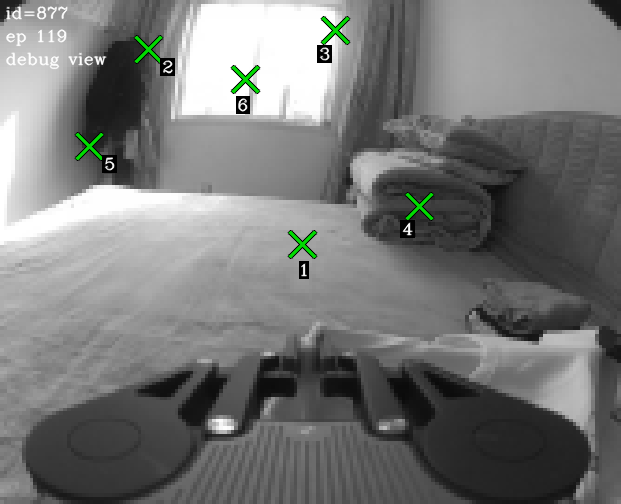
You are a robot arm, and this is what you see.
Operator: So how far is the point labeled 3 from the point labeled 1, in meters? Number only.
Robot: 2.3
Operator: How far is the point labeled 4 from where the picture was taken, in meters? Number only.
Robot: 0.9
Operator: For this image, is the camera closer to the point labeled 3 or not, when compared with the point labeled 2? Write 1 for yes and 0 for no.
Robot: 0
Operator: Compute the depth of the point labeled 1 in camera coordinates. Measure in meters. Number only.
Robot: 0.8
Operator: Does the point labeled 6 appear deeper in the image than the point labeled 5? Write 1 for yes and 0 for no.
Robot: 1
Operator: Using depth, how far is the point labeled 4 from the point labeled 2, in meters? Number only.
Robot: 2.5
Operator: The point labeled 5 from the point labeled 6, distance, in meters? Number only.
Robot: 1.4
